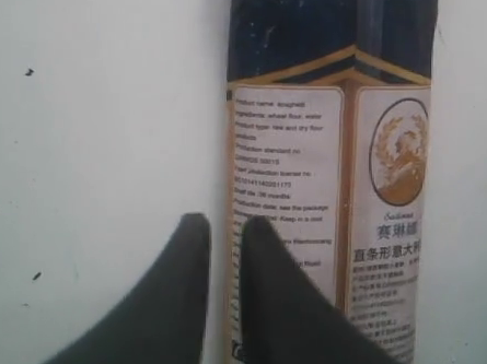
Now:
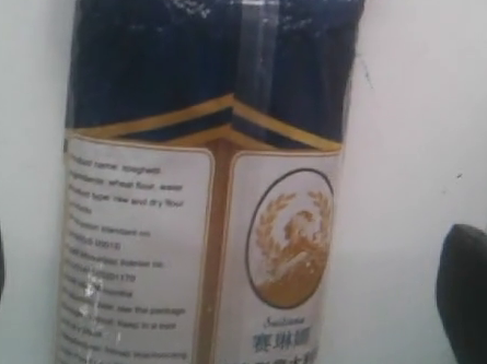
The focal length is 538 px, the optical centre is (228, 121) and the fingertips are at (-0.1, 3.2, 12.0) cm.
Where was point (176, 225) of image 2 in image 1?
[319, 144]
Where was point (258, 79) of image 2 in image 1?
[372, 33]
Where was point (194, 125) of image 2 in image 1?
[328, 69]
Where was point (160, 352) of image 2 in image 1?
[312, 239]
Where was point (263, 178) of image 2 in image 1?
[379, 106]
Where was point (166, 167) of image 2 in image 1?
[309, 101]
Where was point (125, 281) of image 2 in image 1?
[284, 187]
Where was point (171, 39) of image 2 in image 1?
[308, 9]
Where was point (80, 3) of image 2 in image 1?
out of view
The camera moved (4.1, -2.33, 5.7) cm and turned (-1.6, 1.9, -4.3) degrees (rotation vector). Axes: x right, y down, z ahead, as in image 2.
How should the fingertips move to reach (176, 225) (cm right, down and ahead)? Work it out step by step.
Same point in image 1: (319, 144)
Lens distortion: small
With the camera's turn undone = (319, 144) rotated by (1.6, -1.9, 4.3) degrees = (299, 135)
Parallax in x = 299 - 176 = 123 px
Pixels from centre = 299 - 228 = 71 px
Depth = (focal length · move right - pixels from centre · move ahead) / parallax = (538 · 4.1 - 71 · 5.7) / 123 = (2205.8 - 404.7) / 123 = 1801.1 / 123 = 14.6 cm
Right of the camera = (x - centre x) · depth / focal length = (176 - 228) · 14.6 / 538 = -1.4 cm
Down from the camera = (y - centre y) · depth / focal length = (225 - 121) · 14.6 / 538 = 2.8 cm
Offset = (right, down, depth) - fingertips = (-1.4, 2.8, 14.6) - (-0.1, 3.2, 12.0) = (-1.3, -0.4, 2.6) cm
Between the fingers? no
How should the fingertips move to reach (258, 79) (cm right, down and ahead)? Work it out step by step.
Same point in image 1: (372, 33)
Lens distortion: small
With the camera's turn undone = (372, 33) rotated by (1.6, -1.9, 4.3) degrees = (360, 29)
Parallax in x = 360 - 258 = 102 px
Pixels from centre = 360 - 228 = 132 px
Depth = (focal length · move right - pixels from centre · move ahead) / parallax = (538 · 4.1 - 132 · 5.7) / 102 = (2205.8 - 752.4) / 102 = 1453.4 / 102 = 14.2 cm
Right of the camera = (x - centre x) · depth / focal length = (258 - 228) · 14.2 / 538 = 0.8 cm
Down from the camera = (y - centre y) · depth / focal length = (79 - 121) · 14.2 / 538 = -1.1 cm
Offset = (right, down, depth) - fingertips = (0.8, -1.1, 14.2) - (-0.1, 3.2, 12.0) = (0.9, -4.3, 2.2) cm
Between the fingers? no
